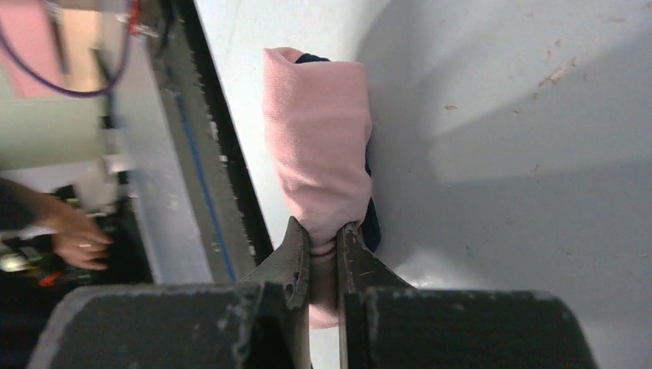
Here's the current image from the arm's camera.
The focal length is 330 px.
1. Which one is closer to the lens, the spot at (181, 124) or the spot at (607, 68), in this image?
(A) the spot at (607, 68) (B) the spot at (181, 124)
(A) the spot at (607, 68)
2. Work out how far the spot at (166, 146) is from the camera's viewpoint.
(A) 237cm (B) 72cm (C) 130cm (D) 40cm
(D) 40cm
3. what depth is the spot at (118, 131) at
(A) 122cm (B) 344cm (C) 205cm (D) 73cm
(D) 73cm
4. Tell me how far into the scene the spot at (297, 184) sits, measured from the camera.
(A) 12cm (B) 21cm
(A) 12cm
5. At what distance from the camera does the spot at (225, 21) appear?
(A) 33cm (B) 21cm
(B) 21cm
6. Distance of the spot at (334, 52) relative to the spot at (607, 68)?
(A) 5cm (B) 16cm (C) 9cm (D) 26cm
(C) 9cm
7. What is the depth value of the spot at (334, 52)?
(A) 10cm (B) 14cm
(B) 14cm
